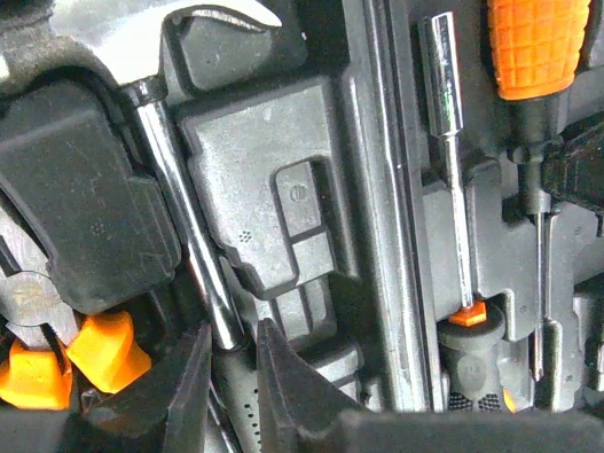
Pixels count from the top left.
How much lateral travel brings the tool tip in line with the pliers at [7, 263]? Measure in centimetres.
5.6 centimetres left
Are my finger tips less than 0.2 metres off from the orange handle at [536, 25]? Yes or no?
yes
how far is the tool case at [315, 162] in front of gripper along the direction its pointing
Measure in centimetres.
2.3 centimetres
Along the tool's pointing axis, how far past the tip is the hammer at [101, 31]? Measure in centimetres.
2.2 centimetres
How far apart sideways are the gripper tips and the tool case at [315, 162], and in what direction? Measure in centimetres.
2.4 centimetres right
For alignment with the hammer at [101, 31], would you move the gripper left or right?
left
